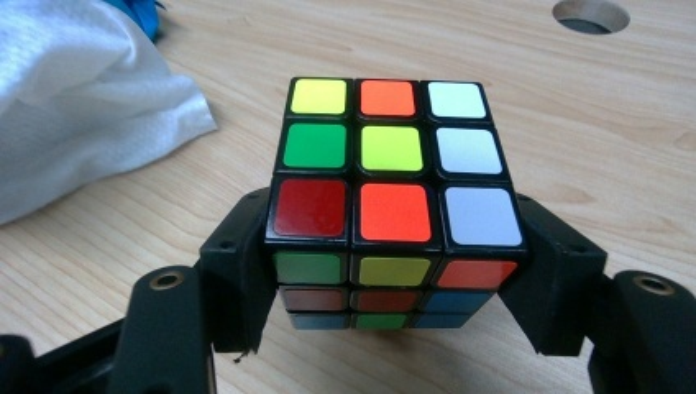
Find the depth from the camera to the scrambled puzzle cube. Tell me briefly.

I'd say 64 mm.

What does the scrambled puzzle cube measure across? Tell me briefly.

About 48 mm across.

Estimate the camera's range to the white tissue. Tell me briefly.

Looks like 188 mm.

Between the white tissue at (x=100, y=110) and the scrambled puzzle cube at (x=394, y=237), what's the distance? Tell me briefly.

It comes to 194 mm.

